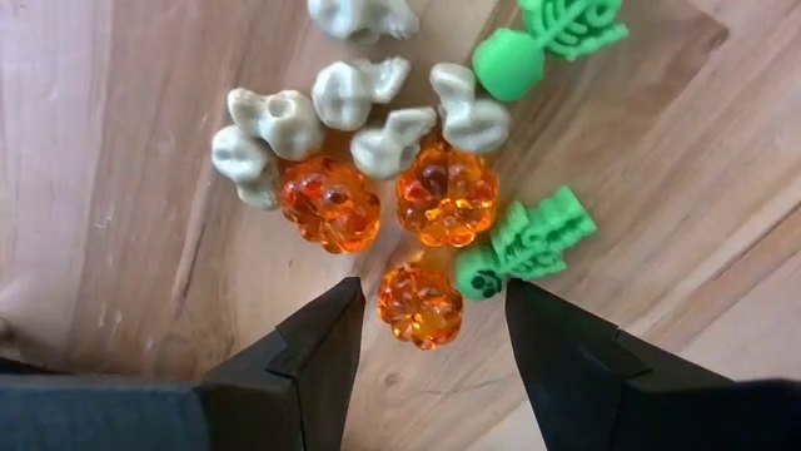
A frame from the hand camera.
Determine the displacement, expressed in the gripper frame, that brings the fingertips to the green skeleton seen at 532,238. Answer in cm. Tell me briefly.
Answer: It needs 2.1 cm right, 2.0 cm up and 0.7 cm back.
